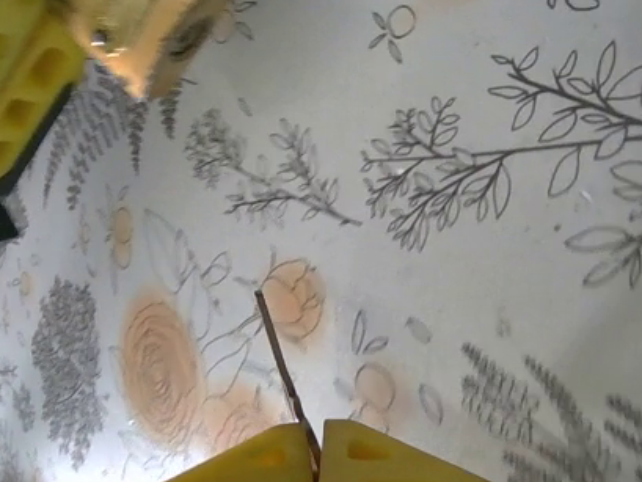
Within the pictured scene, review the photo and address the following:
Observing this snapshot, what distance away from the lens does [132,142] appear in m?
0.171

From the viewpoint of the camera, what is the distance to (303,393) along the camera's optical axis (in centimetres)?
12.4

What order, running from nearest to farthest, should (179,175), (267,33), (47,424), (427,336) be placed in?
(427,336) < (267,33) < (179,175) < (47,424)

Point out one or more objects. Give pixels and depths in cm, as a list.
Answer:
- key [283,365]: 12.7 cm

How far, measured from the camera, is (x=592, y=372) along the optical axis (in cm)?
8.4

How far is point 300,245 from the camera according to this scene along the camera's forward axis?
0.124 metres

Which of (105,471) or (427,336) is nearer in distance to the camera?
(427,336)

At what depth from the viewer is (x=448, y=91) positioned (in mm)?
99

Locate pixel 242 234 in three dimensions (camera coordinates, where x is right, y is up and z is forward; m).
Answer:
(-0.018, 0.001, 0.137)

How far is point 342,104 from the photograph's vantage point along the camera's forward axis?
0.115 meters

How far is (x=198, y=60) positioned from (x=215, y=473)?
104 mm

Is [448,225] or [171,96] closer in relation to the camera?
[448,225]

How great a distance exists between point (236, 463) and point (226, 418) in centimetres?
6.7

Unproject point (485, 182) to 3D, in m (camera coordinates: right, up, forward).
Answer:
(0.025, 0.009, 0.094)

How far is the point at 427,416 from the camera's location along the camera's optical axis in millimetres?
103

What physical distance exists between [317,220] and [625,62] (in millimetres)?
60

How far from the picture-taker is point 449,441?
100 millimetres

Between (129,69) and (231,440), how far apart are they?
84 millimetres
